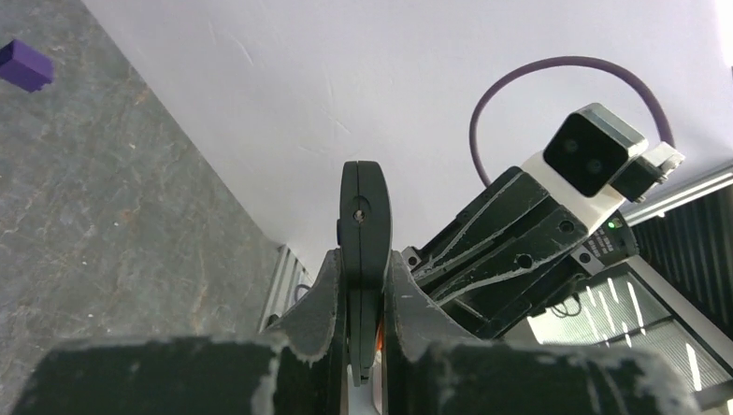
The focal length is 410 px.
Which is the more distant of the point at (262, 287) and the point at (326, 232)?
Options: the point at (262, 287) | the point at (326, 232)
the point at (326, 232)
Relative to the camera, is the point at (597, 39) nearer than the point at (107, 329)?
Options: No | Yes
No
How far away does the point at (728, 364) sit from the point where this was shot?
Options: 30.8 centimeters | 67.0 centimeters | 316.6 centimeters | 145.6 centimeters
316.6 centimeters
